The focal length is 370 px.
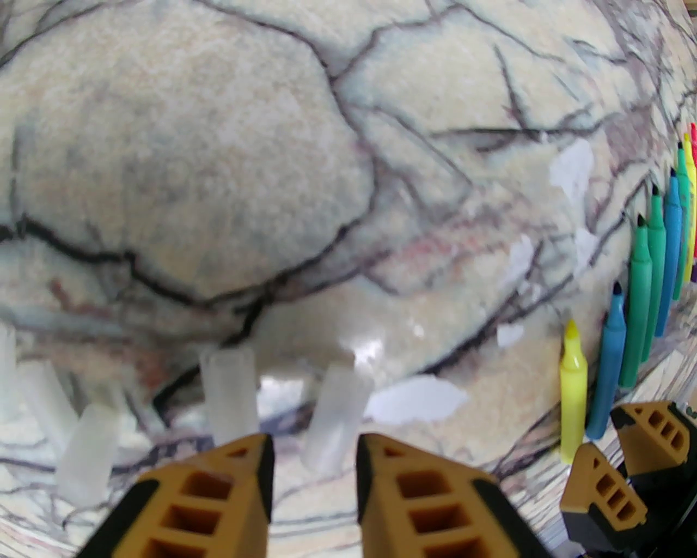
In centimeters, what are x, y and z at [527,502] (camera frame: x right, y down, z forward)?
(15.1, 16.8, 17.9)

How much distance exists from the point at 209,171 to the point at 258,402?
0.232ft

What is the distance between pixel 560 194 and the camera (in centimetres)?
11.7

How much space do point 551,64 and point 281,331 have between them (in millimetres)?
146

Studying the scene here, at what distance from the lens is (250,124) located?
89 mm

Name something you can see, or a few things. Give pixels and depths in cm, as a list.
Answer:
- marble-print table (216, 164): 8.9 cm

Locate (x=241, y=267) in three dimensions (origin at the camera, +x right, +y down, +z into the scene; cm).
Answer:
(-2.0, 0.0, 9.7)

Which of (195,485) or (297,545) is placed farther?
(297,545)

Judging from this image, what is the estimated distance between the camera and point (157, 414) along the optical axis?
0.336 feet

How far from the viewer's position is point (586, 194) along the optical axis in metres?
0.121

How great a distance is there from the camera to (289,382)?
0.358 ft

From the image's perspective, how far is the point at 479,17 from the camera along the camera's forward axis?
93 millimetres

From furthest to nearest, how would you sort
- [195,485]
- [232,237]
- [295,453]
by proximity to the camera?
[295,453]
[232,237]
[195,485]

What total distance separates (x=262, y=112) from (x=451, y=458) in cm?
15.4

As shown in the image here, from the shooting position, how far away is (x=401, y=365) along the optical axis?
4.61 inches

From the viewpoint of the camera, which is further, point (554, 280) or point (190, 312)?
point (554, 280)

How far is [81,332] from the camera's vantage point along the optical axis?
0.091 metres

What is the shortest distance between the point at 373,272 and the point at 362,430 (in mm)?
59
